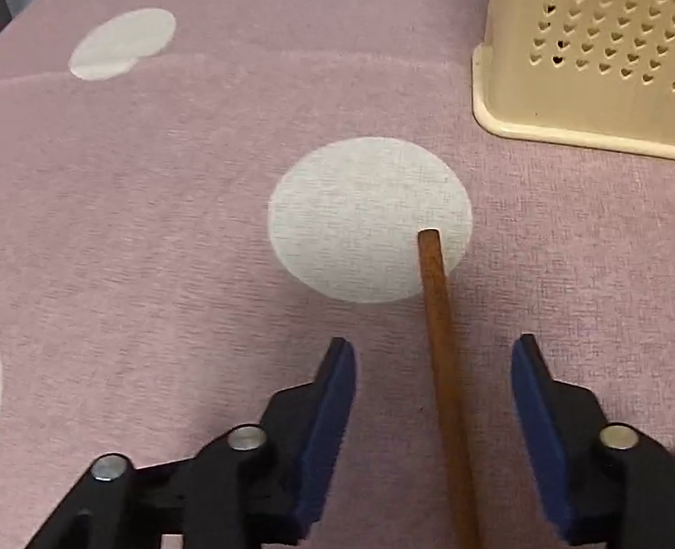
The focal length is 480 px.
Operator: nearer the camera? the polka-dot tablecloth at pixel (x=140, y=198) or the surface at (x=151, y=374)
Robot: the surface at (x=151, y=374)
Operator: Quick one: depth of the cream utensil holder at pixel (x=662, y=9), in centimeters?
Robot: 10.8 centimeters
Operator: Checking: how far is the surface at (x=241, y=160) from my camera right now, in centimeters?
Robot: 18.2 centimeters
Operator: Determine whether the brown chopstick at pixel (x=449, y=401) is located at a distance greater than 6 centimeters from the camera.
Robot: yes
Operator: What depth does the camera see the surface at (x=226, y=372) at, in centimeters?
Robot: 14.3 centimeters
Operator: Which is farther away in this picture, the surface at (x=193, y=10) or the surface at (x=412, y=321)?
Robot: the surface at (x=193, y=10)
